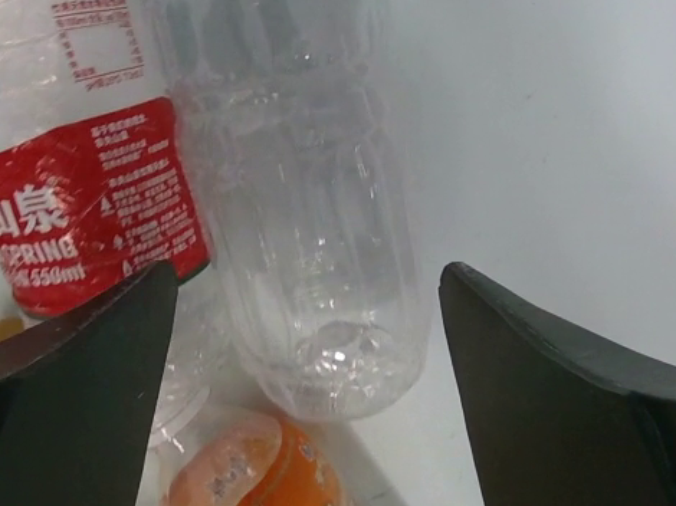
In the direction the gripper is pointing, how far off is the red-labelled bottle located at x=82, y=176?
0.6 in
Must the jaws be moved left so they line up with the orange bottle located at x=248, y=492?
yes
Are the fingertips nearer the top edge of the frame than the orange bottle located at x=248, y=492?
yes
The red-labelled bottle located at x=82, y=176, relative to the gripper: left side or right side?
left
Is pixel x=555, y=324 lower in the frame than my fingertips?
yes
